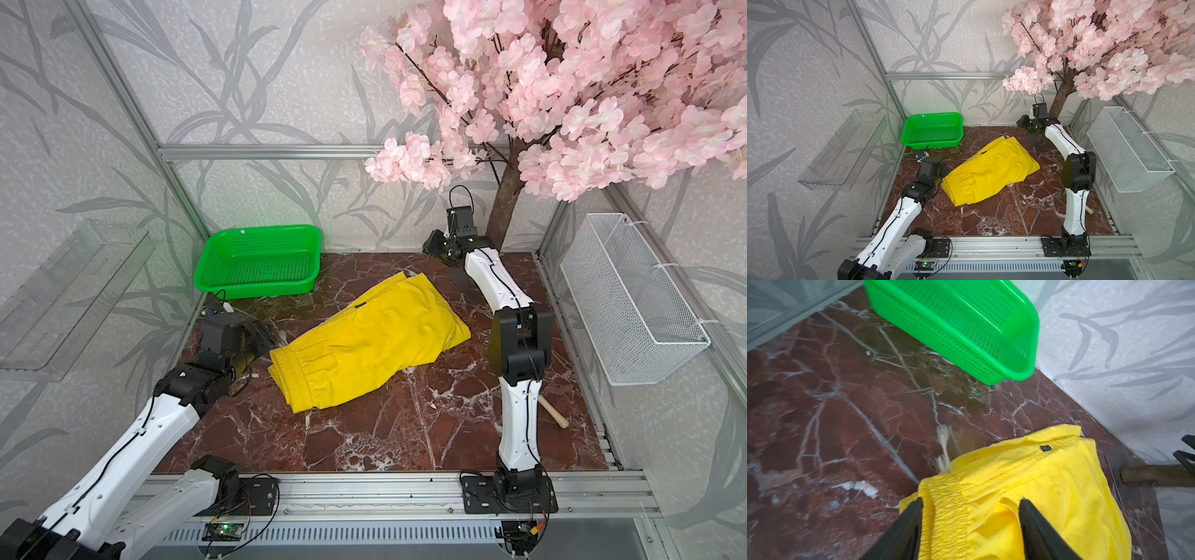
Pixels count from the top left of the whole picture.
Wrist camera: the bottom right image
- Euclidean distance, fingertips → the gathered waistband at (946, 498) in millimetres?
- 110 mm
